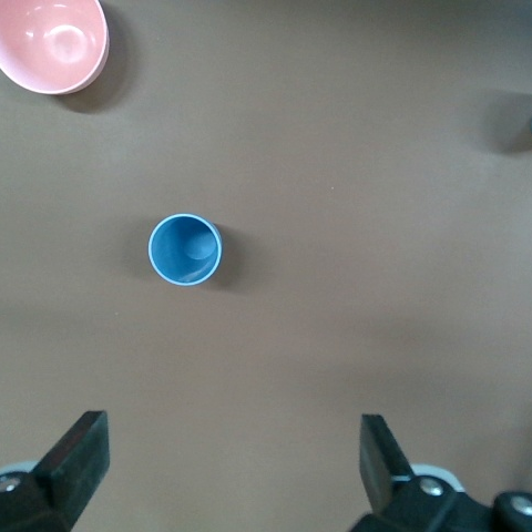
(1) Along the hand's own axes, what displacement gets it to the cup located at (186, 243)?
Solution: left 9.1 centimetres, up 4.5 centimetres, forward 41.6 centimetres
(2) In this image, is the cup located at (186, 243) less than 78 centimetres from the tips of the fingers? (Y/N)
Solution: Y
